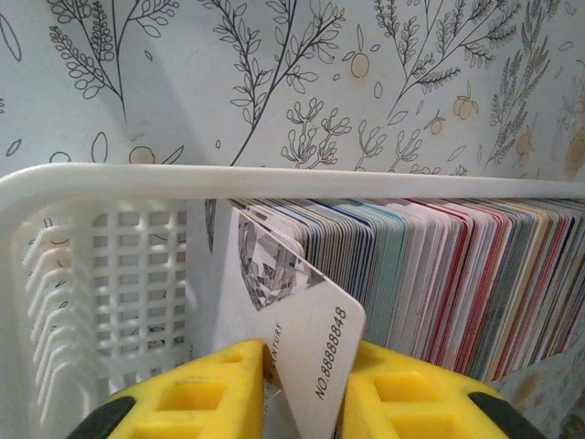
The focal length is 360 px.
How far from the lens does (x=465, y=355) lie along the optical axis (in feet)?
0.471

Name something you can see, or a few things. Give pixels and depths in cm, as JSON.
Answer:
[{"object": "white basket", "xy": [274, 180], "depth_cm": 9.4}]

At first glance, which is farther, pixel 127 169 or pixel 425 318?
pixel 425 318

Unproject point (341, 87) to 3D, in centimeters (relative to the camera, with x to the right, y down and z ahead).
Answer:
(1.8, -5.2, 14.0)

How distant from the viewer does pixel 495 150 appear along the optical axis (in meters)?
0.198

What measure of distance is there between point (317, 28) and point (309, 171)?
2.46 inches

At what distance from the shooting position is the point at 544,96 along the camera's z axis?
20.3 centimetres

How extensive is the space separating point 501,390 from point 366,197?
315mm

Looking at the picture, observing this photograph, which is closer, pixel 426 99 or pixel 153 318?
pixel 153 318

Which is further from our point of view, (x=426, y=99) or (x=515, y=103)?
(x=515, y=103)

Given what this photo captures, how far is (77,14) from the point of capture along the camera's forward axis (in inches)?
3.74

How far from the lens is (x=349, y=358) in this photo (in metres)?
0.060

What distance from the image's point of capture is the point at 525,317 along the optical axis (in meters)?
0.159

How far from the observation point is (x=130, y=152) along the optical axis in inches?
4.43

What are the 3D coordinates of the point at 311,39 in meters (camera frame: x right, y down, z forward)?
(0.006, -0.064, 0.128)

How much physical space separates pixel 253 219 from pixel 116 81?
61mm

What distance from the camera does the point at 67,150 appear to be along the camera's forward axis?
0.342 feet

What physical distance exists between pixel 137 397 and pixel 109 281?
68 millimetres
